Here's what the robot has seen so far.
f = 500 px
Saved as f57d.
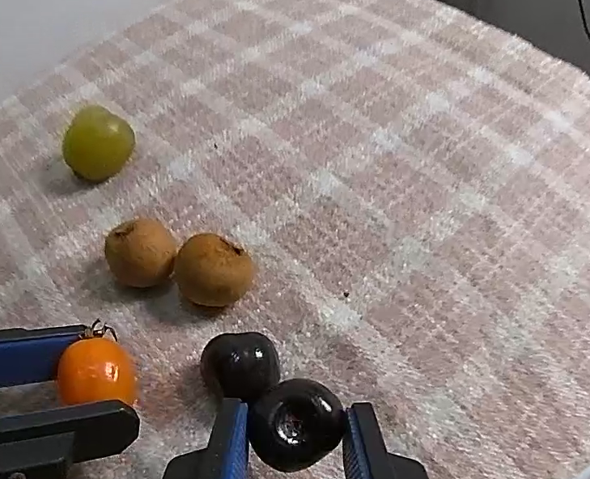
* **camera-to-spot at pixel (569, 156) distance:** 8.3 in
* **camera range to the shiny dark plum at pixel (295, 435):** 4.4 in
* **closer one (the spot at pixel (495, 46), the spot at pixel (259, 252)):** the spot at pixel (259, 252)
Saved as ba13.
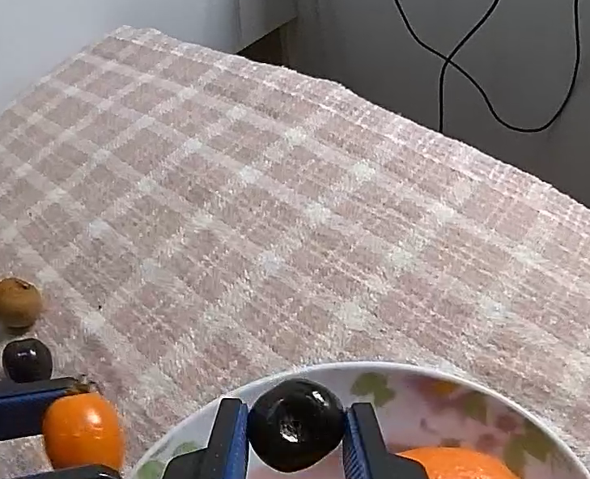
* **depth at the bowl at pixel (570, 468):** 5.3 in
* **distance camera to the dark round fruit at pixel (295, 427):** 4.4 in
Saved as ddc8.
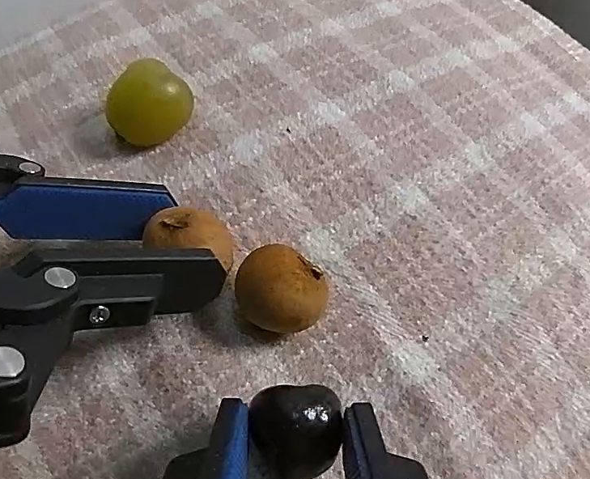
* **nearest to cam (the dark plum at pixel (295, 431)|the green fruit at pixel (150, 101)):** the dark plum
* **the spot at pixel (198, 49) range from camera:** 8.7 in
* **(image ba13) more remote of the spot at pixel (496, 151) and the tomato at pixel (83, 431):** the spot at pixel (496, 151)
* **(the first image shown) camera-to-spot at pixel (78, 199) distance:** 8.4 in
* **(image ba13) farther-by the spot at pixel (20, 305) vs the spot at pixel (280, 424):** 4.3 in
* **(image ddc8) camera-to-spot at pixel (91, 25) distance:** 9.2 in
